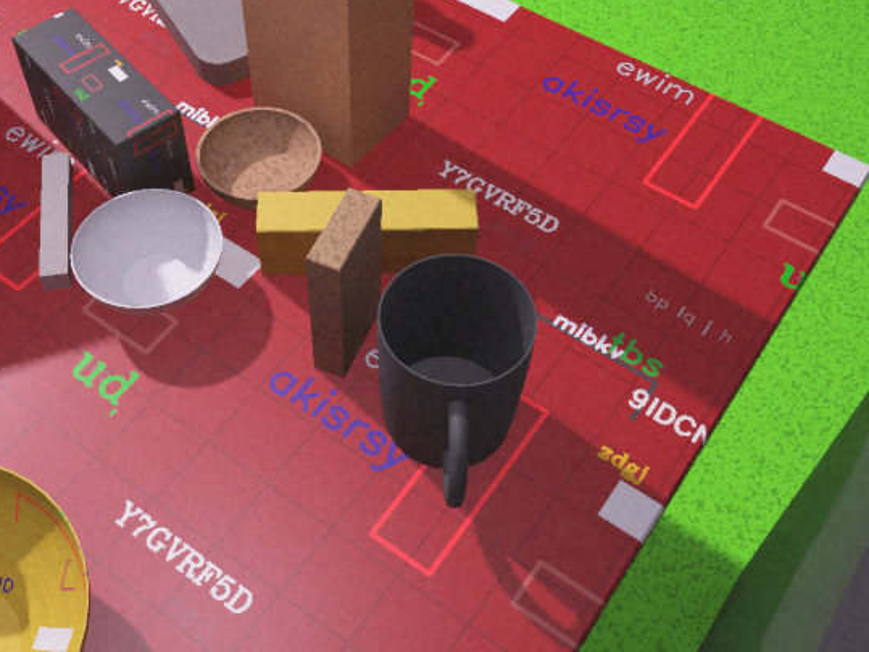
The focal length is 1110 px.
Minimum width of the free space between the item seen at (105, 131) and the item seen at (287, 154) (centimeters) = 0.4
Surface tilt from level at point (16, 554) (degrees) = 38
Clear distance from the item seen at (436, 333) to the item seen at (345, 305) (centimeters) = 2.4
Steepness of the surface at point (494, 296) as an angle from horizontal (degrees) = 89
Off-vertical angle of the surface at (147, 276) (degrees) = 90
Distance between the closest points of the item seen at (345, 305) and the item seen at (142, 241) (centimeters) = 7.5
